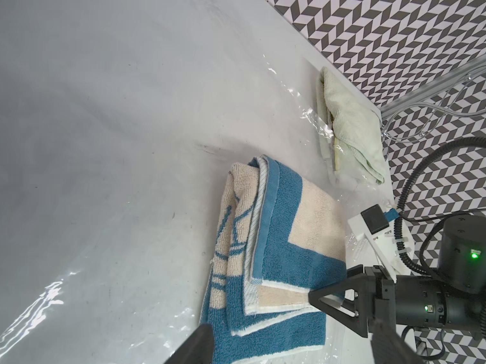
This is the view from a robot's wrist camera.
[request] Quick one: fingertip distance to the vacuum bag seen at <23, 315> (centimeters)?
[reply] Close to 17.7 centimeters.
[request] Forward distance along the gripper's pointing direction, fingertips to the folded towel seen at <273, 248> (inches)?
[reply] About 4.7 inches.
